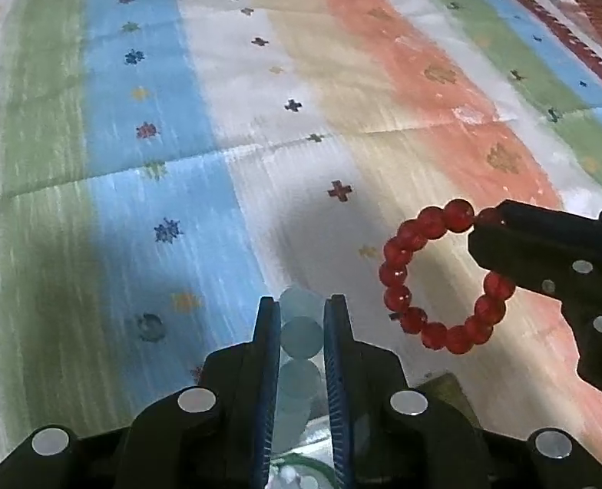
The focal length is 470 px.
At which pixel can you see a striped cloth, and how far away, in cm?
[155,168], 37.5 cm

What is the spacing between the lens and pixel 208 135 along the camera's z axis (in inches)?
15.94

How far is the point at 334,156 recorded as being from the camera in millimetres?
407

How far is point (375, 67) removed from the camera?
0.496 meters

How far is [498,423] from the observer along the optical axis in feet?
0.958

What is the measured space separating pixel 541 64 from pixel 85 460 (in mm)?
706

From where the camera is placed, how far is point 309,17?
537mm

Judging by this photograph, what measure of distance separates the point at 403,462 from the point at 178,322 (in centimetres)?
26.1

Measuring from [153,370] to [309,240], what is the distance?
15.1 cm

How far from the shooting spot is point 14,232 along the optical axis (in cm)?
32.0

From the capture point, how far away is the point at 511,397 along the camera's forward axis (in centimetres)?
30.4

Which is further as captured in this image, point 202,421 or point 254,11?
point 254,11

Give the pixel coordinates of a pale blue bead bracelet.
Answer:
(299, 351)

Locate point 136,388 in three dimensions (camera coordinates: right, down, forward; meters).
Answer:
(-0.104, 0.093, 0.278)

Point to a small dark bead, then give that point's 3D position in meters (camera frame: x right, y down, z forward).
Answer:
[149, 326], at (-0.102, 0.057, 0.305)

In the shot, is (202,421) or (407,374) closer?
(202,421)

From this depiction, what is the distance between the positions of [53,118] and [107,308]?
20.9cm

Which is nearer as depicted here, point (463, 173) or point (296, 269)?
point (296, 269)

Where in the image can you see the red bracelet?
(435, 279)

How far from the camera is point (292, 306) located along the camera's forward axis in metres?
0.122

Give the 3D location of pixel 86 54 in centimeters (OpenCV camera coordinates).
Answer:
(-23.5, -20.1, 44.6)
